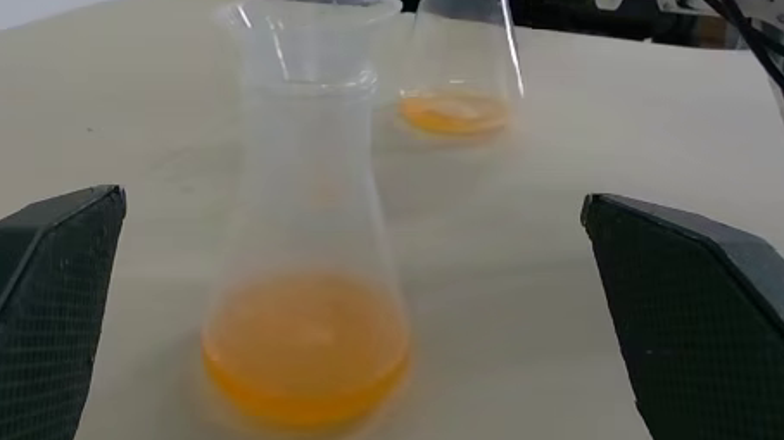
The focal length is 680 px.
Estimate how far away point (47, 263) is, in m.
0.073
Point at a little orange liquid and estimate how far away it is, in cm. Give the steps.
Pixel: (446, 114)
Endpoints: (399, 113), (510, 113)
Apparent span = 510 - 399 = 111 px
Physical span ≈ 8.0 cm
Distance from the camera = focal length × physical span / apparent span = 680 × 8.0 / 111 = 49.0 cm
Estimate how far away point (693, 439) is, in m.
0.074
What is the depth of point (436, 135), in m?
0.491
